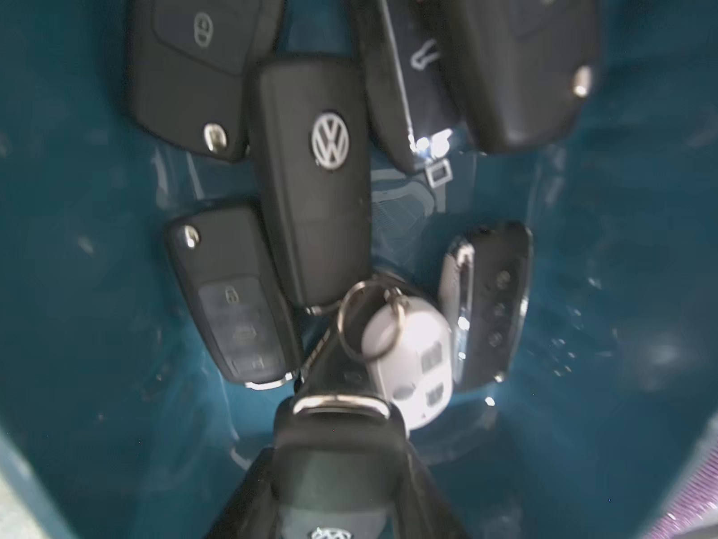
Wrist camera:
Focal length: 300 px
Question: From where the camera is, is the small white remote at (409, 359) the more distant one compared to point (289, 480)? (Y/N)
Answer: Y

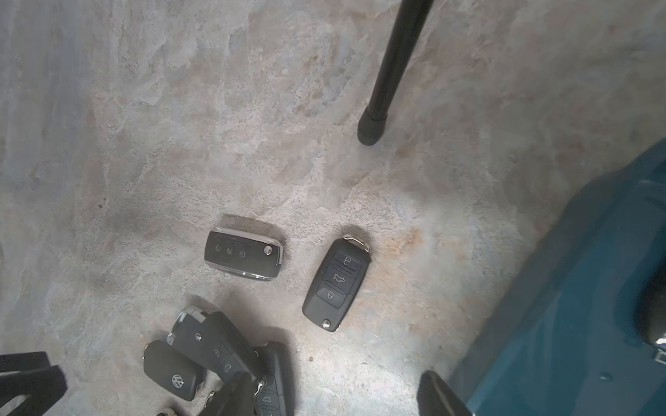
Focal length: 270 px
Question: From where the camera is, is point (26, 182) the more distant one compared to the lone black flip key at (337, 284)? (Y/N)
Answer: Y

